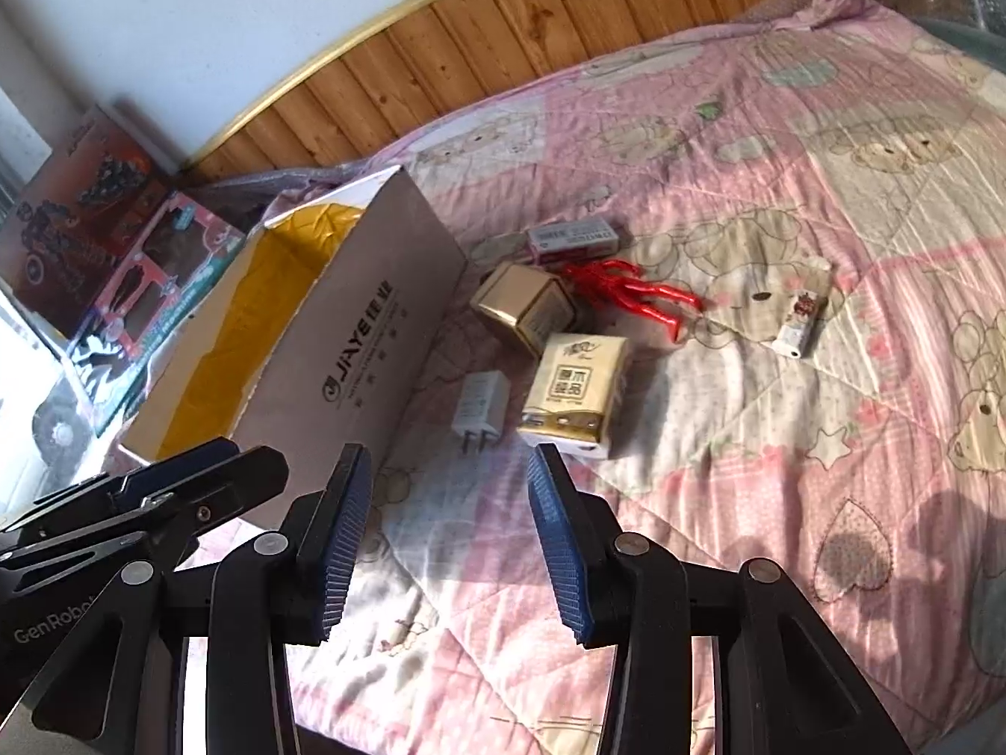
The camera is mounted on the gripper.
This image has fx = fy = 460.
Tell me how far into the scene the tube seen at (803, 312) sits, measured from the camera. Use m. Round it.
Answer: It's about 0.22 meters away.
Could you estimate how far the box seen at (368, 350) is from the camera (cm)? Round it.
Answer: 34 centimeters.
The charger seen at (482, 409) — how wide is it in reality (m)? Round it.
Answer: Looks like 0.03 meters.
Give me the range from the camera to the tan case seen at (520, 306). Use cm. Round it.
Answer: Roughly 29 centimeters.
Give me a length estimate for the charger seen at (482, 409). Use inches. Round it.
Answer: around 2 inches
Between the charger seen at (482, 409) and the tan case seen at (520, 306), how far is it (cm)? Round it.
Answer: I get 7 centimeters.
